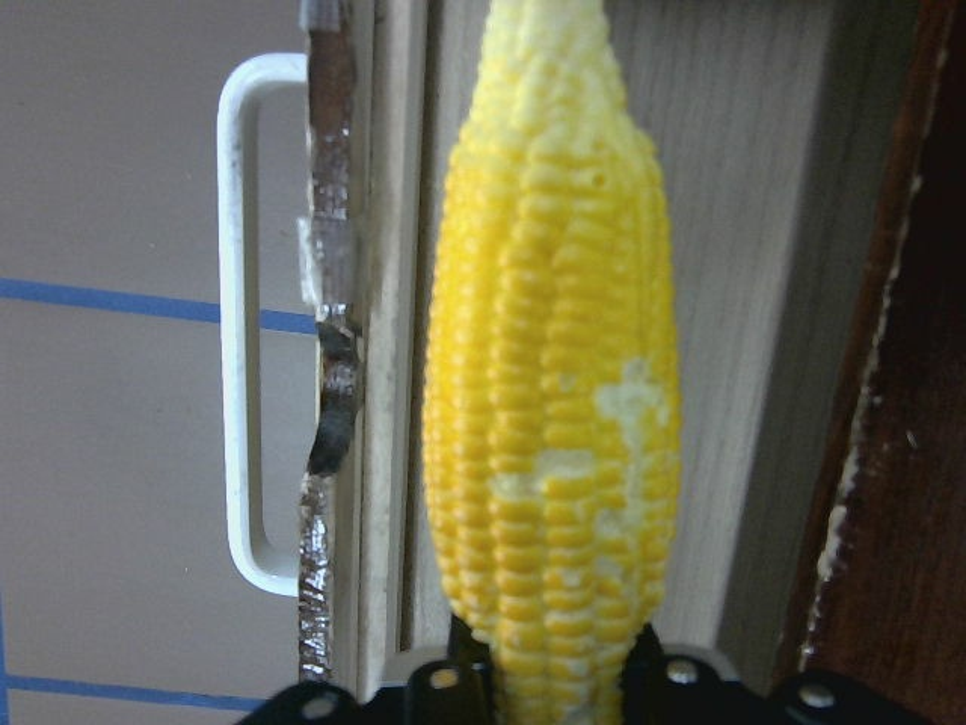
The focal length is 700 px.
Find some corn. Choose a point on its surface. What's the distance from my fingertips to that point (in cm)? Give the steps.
Where the fingertips would meet: at (541, 616), depth ≈ 16.0 cm
Corn: at (551, 423), depth ≈ 11.3 cm
Forward = object depth - fingertip depth = 11.3 - 16.0 = -4.7 cm
Right of the fingertips ≈ -0.2 cm
Down from the fingertips ≈ -4.8 cm
Straight-line distance = √(forward² + right² + down²) = √((-4.7)² + (-0.2)² + (-4.8)²) = 6.7 cm
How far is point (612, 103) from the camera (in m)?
0.114
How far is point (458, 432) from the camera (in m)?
0.118
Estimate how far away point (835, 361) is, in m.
0.172
